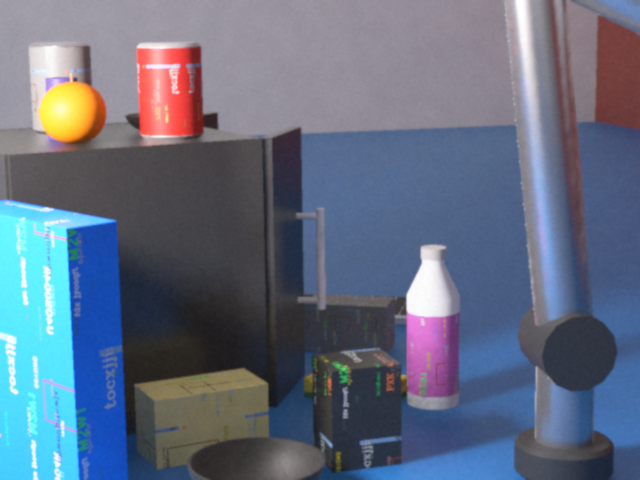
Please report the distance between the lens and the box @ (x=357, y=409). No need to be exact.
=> 1.3 meters
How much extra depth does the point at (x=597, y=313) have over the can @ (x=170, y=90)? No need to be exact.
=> 0.5 meters
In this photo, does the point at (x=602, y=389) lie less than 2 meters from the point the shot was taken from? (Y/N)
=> Y
